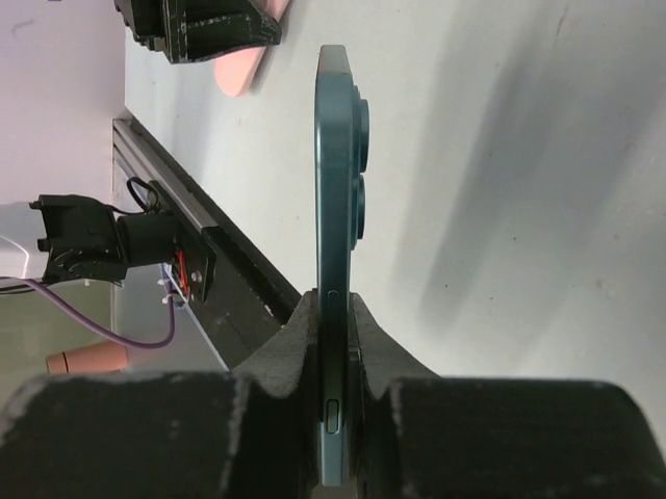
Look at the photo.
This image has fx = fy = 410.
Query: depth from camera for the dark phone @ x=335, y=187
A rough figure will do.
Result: roughly 3 inches
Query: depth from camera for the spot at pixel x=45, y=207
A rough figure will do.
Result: roughly 16 inches
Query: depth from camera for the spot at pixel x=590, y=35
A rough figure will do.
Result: roughly 6 inches
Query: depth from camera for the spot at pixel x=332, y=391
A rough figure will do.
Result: roughly 4 inches
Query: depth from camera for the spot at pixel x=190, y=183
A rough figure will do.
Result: roughly 19 inches
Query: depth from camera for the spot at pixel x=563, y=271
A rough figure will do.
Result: roughly 7 inches
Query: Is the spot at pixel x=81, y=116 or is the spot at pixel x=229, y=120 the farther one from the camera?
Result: the spot at pixel x=81, y=116
